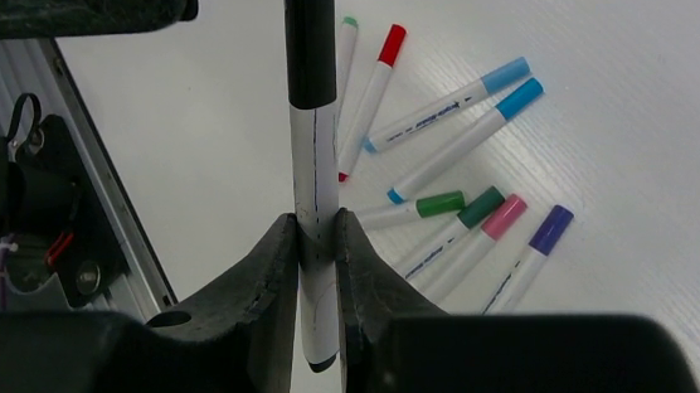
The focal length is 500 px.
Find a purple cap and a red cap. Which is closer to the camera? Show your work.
Purple cap: at (548, 236), depth ~ 29.2 cm
Red cap: at (397, 35), depth ~ 36.1 cm
Compare the depths: 29.2 < 36.1
Closer: purple cap
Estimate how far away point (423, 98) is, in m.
0.349
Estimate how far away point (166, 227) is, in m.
0.424
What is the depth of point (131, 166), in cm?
45.7
